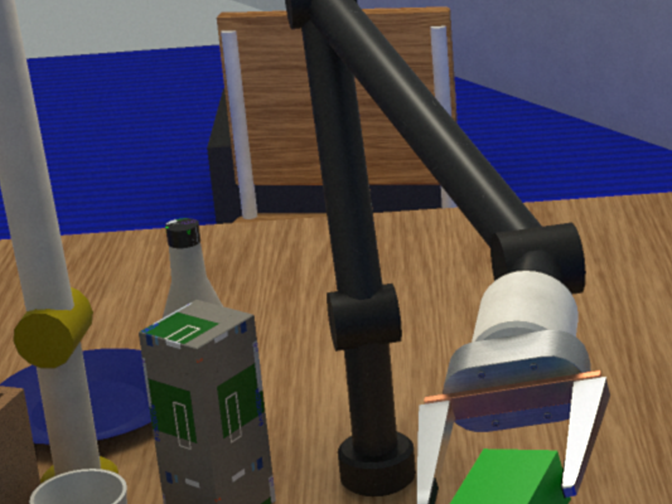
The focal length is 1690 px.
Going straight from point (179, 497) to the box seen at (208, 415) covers 10 centimetres.
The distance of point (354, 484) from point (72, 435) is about 25 centimetres.
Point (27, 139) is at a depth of 138 centimetres.
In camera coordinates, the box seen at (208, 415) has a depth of 141 centimetres.
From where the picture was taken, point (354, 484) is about 150 centimetres away.
